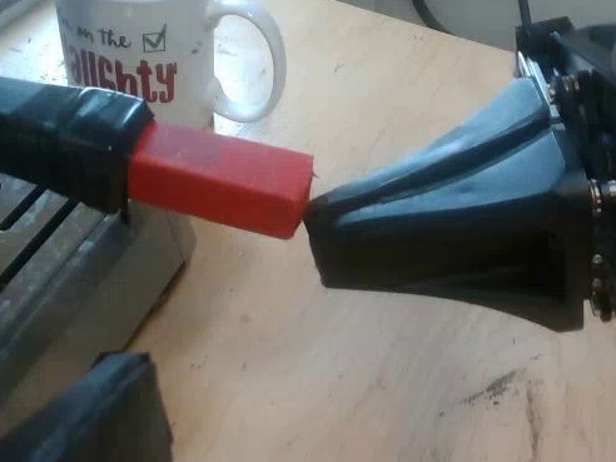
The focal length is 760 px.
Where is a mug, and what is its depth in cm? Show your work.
Position in the image: (135, 24)
Opposite edges: (59, 28), (278, 28)
Size in the image = 278 − 59 = 219 px
True size ≈ 11.2 cm
Distance = focal length × true size ÷ size in the image = 760 × 11.2 ÷ 219 = 38.9 cm
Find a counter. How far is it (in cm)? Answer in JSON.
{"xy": [468, 443], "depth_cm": 32.7}
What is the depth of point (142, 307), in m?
0.33
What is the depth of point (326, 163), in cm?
45.1
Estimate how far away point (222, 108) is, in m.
0.45
